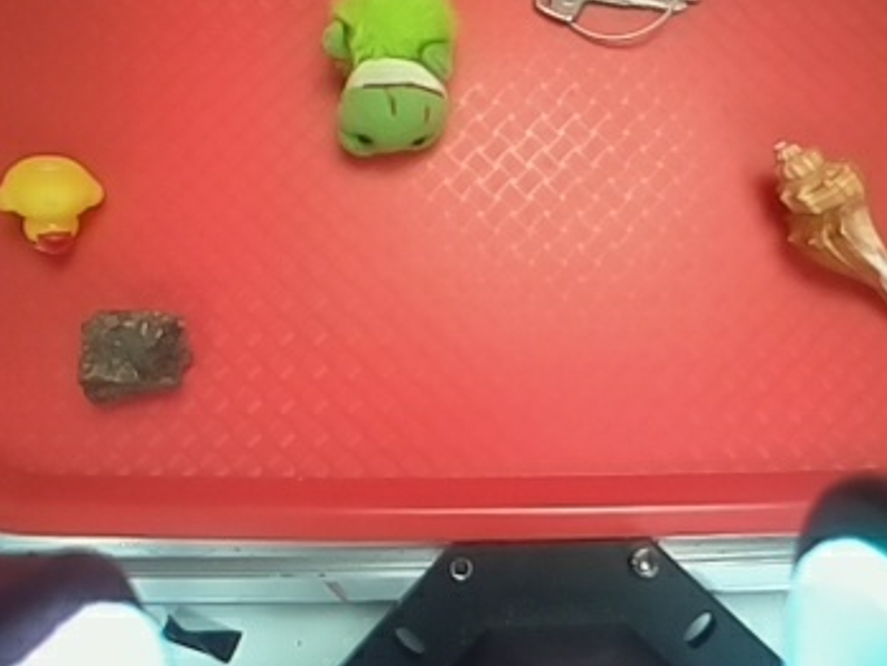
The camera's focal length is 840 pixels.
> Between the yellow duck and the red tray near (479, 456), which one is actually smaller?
The yellow duck
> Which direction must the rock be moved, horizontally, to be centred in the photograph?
Right
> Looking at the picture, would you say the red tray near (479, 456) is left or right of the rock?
Right
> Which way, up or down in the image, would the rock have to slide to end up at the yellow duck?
Up
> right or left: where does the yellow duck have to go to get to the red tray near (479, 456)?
Right
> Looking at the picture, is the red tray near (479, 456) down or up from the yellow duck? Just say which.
Down
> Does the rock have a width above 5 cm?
No
